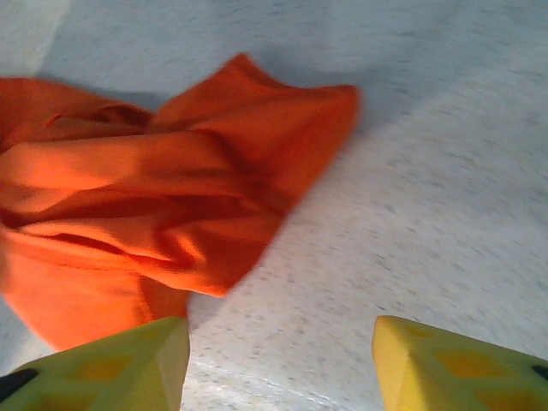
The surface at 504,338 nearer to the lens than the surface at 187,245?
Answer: No
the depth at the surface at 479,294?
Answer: 20.7 cm
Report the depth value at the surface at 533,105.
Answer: 21.1 cm
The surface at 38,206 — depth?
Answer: 22.7 cm
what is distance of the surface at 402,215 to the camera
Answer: 22.6 cm
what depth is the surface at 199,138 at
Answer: 20.4 cm
